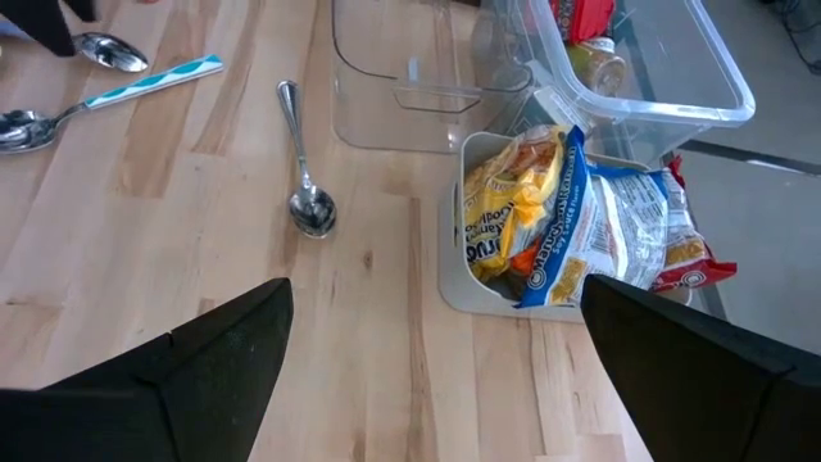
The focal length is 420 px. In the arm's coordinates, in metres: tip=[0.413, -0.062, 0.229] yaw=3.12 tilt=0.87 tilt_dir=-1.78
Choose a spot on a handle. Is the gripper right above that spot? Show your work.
Handle: pixel (203, 66)
Going straight down, the gripper lands at: (356, 397)
Gap right in the image: about -0.164 m
Gap up in the image: about 0.286 m
Image right, in the arm's axes = (cos(yaw), sin(yaw)) = (cos(3.12), sin(3.12)) = (-1.000, 0.022)
Image up, in the arm's axes = (-sin(yaw), cos(yaw)) = (-0.022, -1.000)
Move = gap right * image right + gap up * image up = -0.164 * (-1.000, 0.022) + 0.286 * (-0.022, -1.000) = (0.158, -0.290) m
New position = tip + move = (0.413, -0.062) + (0.158, -0.290) = (0.571, -0.352) m
Distance to move = sqrt(0.158^2 + (-0.290)^2) = 0.330 m
Lined up (within 0.02 m)? 0.330 >= 0.02, so no
